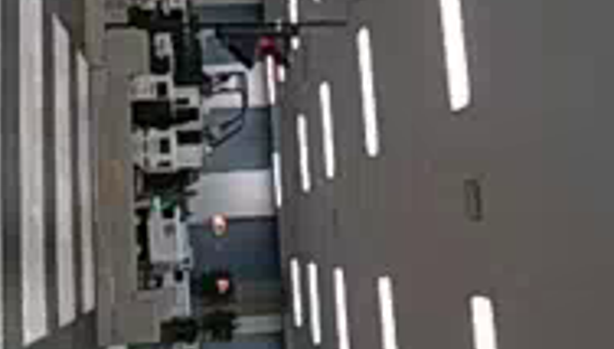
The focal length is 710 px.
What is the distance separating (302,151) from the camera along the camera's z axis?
11316mm

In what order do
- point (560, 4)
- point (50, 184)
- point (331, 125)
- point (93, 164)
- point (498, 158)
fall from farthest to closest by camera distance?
point (331, 125) > point (93, 164) > point (50, 184) > point (498, 158) > point (560, 4)

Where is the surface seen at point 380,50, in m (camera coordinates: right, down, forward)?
(0.651, -1.135, 6.469)

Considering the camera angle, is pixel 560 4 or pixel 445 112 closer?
pixel 560 4

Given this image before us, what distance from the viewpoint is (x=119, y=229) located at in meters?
7.225

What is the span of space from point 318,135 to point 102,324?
4361mm

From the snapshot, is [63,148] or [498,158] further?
[63,148]

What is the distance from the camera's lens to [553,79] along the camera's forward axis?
3390 millimetres

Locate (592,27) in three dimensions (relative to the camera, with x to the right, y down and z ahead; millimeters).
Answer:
(1183, -618, 3018)

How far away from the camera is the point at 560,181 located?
339.4cm

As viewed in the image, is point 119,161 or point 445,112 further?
point 119,161

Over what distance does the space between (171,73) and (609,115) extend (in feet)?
23.941

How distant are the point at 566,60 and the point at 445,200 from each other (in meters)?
1.877

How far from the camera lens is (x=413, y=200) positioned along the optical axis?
5756mm

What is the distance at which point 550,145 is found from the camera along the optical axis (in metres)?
3.463

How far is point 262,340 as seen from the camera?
13.959 meters

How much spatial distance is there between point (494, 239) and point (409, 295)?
1.923 meters

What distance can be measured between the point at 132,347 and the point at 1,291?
5.877 m

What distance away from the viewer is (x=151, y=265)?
30.773ft

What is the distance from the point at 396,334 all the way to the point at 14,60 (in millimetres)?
4109

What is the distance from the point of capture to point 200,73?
10520mm

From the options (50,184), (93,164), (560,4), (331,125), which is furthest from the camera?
(331,125)

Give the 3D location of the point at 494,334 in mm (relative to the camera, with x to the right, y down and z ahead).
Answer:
(1074, 922, 4269)
